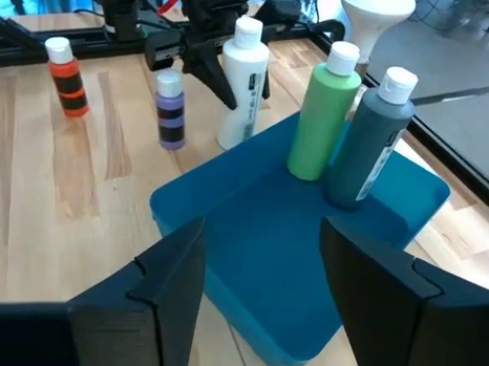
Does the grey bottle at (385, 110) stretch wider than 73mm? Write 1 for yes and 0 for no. 0
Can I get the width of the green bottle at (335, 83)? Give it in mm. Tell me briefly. In reality, the green bottle at (335, 83) is 47mm wide.
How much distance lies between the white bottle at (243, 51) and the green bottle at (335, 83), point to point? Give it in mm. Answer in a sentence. The actual distance between the white bottle at (243, 51) and the green bottle at (335, 83) is close to 102mm.
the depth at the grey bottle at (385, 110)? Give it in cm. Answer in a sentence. The distance from the camera to the grey bottle at (385, 110) is 30.6cm.
